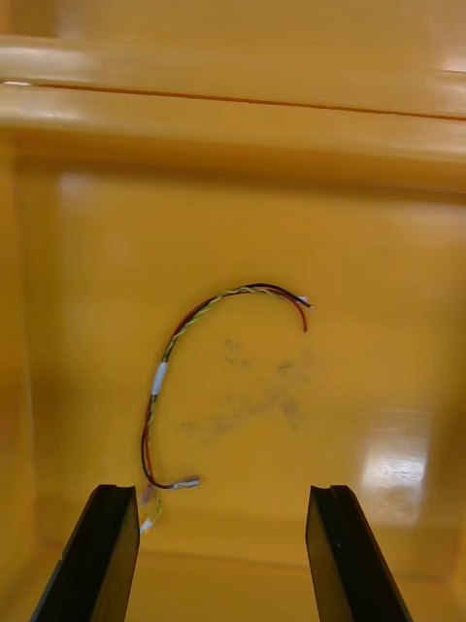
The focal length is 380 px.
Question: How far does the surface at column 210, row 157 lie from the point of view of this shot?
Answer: 0.166 meters.

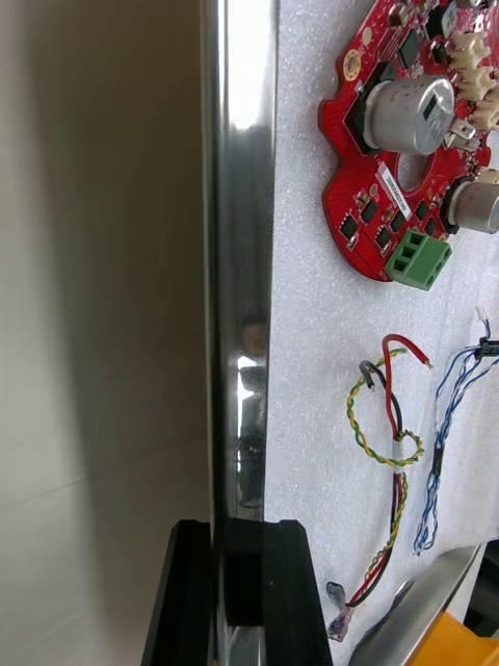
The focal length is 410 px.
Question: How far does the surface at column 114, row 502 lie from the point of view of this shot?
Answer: 0.142 meters.

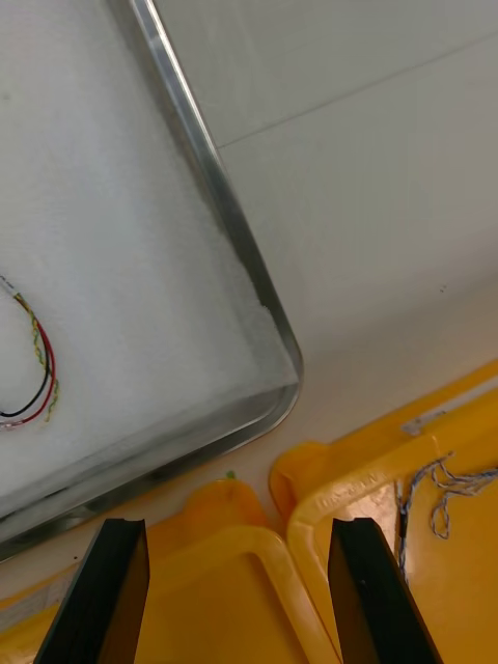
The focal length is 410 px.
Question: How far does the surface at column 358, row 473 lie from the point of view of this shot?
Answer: 0.208 meters.

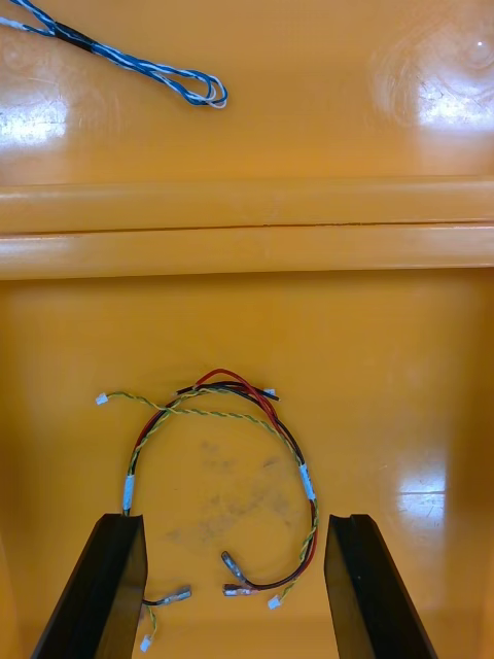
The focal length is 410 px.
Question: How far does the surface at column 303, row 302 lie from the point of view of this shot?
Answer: 0.205 meters.

